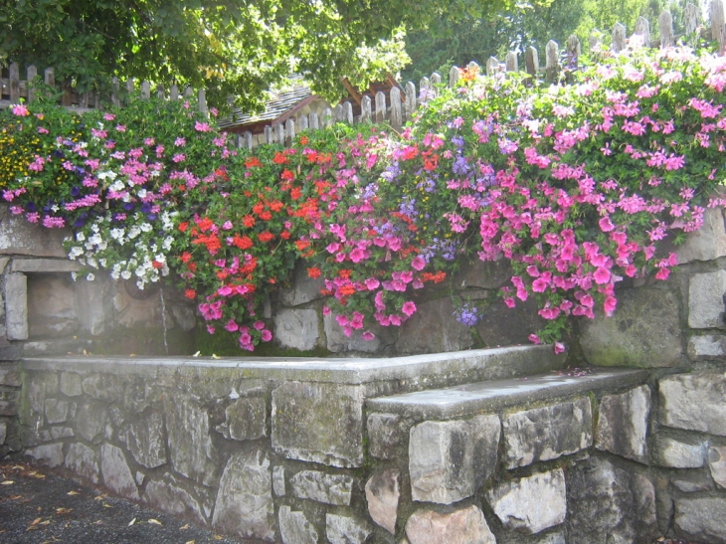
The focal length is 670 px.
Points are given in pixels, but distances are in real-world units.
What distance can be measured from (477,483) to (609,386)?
2.96ft

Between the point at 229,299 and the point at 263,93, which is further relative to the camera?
the point at 263,93

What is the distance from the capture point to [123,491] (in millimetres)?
3303

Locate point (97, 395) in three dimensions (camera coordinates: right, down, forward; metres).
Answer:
(-1.39, 0.64, 3.53)

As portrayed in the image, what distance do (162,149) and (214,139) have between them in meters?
0.44

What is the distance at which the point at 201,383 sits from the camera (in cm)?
282

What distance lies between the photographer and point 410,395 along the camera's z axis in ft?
7.48

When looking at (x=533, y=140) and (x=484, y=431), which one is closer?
(x=484, y=431)

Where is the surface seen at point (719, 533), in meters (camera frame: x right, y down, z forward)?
(1.43, 1.05, 2.71)

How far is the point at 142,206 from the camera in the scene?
4.46 metres

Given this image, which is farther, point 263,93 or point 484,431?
point 263,93

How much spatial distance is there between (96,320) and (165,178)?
3.43ft

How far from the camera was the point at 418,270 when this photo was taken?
343 cm

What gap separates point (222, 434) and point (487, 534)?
115 cm

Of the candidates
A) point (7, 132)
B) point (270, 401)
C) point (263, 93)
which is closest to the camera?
point (270, 401)

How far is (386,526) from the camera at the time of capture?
2.11 meters

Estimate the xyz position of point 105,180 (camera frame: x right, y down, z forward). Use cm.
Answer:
(-162, -58, 425)

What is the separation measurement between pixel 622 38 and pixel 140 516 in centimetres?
325

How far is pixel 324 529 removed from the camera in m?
2.29

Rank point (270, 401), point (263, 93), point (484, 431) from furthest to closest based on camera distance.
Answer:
point (263, 93) > point (270, 401) > point (484, 431)

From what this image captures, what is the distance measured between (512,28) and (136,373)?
1680 cm

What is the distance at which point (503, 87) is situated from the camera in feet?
10.9

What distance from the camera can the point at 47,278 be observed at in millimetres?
4434
